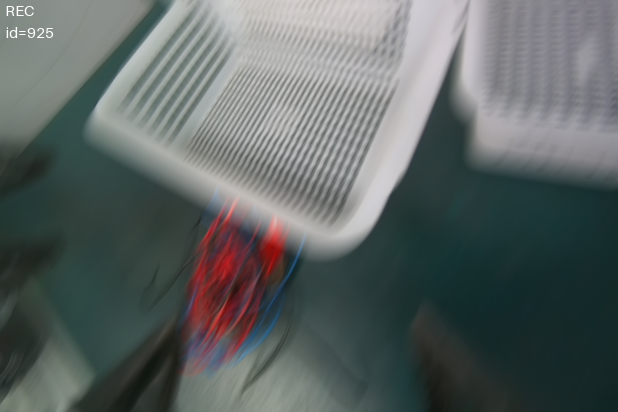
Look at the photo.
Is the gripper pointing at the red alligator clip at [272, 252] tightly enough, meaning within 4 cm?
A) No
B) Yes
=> A)
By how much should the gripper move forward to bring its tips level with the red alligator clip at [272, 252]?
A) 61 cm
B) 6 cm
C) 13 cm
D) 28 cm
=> C)
